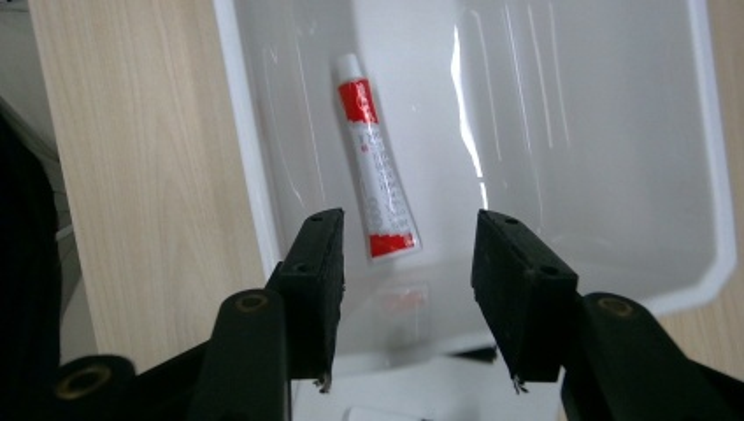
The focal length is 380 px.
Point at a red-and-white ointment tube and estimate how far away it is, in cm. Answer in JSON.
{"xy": [392, 228], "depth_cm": 25.7}
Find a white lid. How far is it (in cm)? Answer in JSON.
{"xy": [348, 64], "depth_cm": 25.8}
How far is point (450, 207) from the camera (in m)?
0.27
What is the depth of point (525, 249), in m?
0.08
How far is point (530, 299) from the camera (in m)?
0.07
